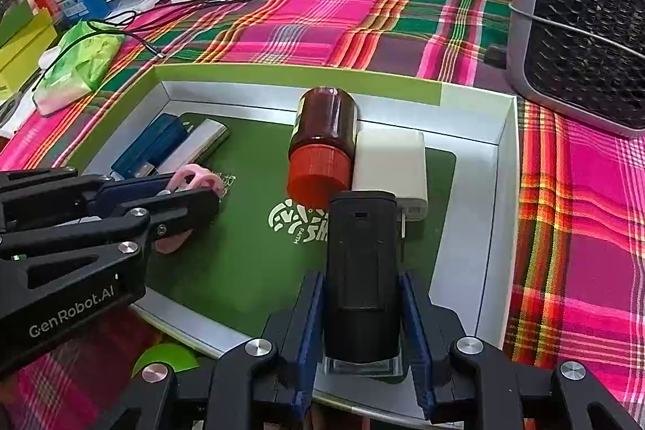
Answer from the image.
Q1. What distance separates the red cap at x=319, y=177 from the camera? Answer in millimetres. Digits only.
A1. 141

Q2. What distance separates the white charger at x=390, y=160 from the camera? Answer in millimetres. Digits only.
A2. 151

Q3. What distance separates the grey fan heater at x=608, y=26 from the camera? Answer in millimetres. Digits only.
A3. 130

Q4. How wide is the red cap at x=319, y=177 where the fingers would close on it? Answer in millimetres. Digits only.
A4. 27

